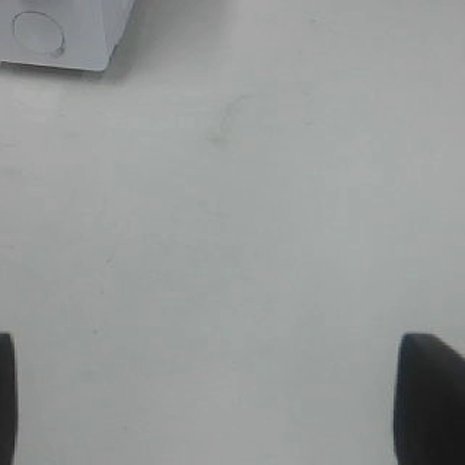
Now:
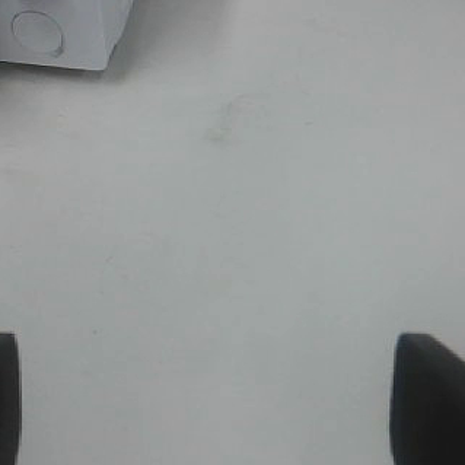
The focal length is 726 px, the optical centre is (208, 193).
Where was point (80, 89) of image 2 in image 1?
[81, 90]
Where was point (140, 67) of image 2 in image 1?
[141, 68]
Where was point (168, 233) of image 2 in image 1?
[169, 234]
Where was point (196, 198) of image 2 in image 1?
[196, 199]
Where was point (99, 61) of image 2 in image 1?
[100, 62]
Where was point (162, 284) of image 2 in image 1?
[163, 285]
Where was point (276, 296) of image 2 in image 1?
[277, 297]
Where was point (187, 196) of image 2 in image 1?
[188, 196]
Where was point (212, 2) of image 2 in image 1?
[212, 2]
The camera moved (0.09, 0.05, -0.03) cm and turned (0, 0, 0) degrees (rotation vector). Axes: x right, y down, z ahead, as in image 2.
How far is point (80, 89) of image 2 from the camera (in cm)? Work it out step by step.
In image 1: (81, 90)
Lens distortion: small
Without the rotation = (81, 90) rotated by (0, 0, 0) degrees = (81, 90)
Parallax in x = 81 - 80 = 1 px, too small to triangulate
Depth by eye ~ 53.5 cm
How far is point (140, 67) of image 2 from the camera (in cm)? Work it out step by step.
In image 1: (141, 68)
Lens distortion: small
Without the rotation = (141, 68) rotated by (0, 0, 0) degrees = (141, 68)
Parallax in x = 141 - 140 = 1 px, too small to triangulate
Depth by eye ~ 55.3 cm
